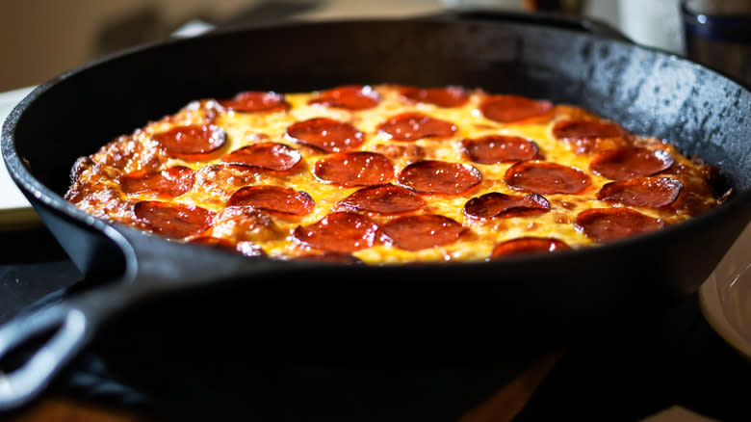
| the skillet handle seen at (544, 21) distance from viewpoint | 21.4 in. |
| the skillet handle seen at (544, 21) longest dimension | 3.6 in. |
| the pepperoni slice seen at (546, 178) tip-to-tip length | 1.4 in. |
| the pizza seen at (388, 175) actual length | 9.8 in. |
